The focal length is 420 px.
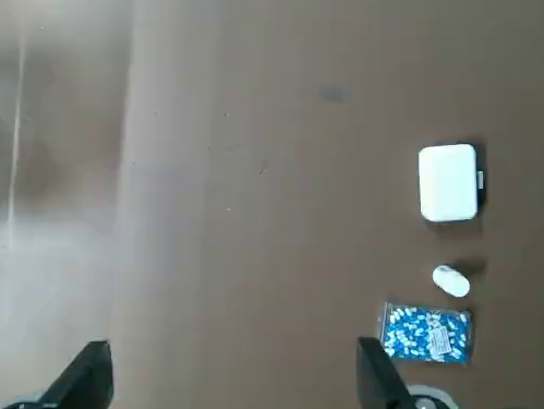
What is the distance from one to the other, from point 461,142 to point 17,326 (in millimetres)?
741

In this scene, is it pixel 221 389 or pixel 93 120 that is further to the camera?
pixel 221 389

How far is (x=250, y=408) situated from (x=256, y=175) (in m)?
0.370

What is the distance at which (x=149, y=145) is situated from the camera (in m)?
0.627

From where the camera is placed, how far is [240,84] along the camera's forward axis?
2.036ft

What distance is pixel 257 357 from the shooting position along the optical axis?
0.664 metres

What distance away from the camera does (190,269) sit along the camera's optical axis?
0.648m

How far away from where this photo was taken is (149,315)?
0.654 meters

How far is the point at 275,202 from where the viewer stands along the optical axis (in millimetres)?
640

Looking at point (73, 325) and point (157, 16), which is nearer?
point (157, 16)

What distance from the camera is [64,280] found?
0.647 metres

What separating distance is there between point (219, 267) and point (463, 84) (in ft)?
1.501

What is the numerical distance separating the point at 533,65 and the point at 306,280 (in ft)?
1.525

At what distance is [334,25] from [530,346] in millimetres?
579

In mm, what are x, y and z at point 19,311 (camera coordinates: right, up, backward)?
(-397, -168, -651)

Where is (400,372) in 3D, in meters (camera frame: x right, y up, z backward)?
(0.201, -0.263, -0.671)

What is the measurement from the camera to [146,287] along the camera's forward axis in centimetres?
65.0

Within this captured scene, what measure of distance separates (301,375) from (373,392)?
0.589m

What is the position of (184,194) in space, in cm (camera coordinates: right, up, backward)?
(-13.2, 1.5, -63.6)

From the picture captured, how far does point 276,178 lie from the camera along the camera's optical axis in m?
0.636
